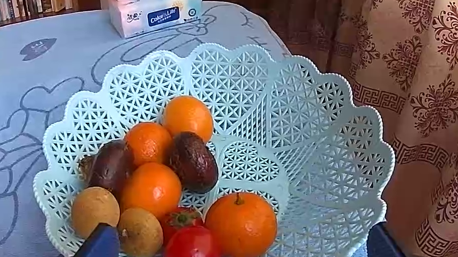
**Question:** Horizontally in the camera view, the space between the dark fruit @ (x=191, y=158) and the small yellow-brown fruit @ (x=96, y=205) lies on which side of the small yellow-brown fruit @ (x=96, y=205), left or right?
**Answer:** right

**Question:** If the camera image is displayed rotated a half-turn, which side, left or right, would the small yellow-brown fruit @ (x=96, y=205) be on relative to the dark fruit @ (x=191, y=158)?
**Answer:** right

